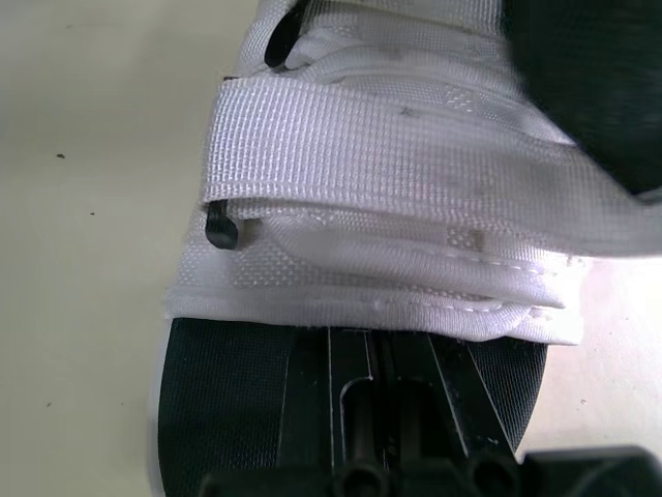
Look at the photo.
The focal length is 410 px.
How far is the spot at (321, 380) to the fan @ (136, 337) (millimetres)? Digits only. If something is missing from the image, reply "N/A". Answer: N/A
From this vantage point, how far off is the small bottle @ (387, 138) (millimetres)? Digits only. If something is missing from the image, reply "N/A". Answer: N/A
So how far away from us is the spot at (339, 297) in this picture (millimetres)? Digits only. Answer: 74
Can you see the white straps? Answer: Yep.
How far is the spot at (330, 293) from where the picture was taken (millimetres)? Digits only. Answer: 75
